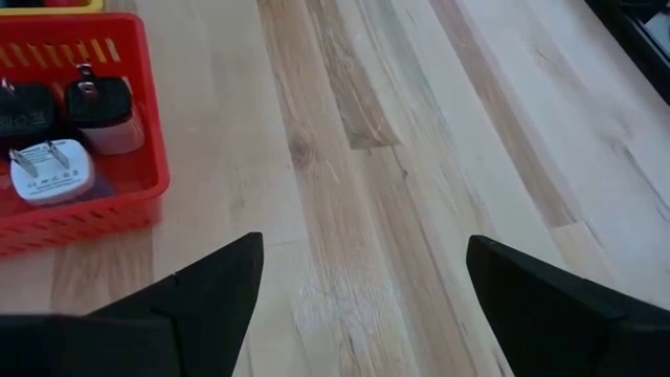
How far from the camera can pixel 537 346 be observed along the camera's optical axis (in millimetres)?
76

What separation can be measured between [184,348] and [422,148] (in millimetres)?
227

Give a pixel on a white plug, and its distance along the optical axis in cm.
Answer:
(47,172), 15.7 cm

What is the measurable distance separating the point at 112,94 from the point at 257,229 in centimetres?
10.8

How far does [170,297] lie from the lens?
6.5cm

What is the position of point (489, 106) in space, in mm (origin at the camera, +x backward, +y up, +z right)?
(-296, 74, 134)

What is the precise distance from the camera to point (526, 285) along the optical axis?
7.9 centimetres

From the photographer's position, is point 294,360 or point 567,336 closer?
point 567,336

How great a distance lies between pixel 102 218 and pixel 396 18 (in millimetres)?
296

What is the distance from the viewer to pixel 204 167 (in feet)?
0.706

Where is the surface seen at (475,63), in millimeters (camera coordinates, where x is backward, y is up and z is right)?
(-319, 120, 131)

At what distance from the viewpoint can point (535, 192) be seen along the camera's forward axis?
0.264 m

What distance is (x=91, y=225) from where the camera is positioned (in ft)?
0.525

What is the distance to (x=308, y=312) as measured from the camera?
190mm

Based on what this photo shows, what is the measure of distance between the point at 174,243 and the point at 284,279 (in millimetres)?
65

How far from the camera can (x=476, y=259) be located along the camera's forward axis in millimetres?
101

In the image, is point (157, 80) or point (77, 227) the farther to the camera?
point (157, 80)

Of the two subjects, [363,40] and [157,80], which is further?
[363,40]
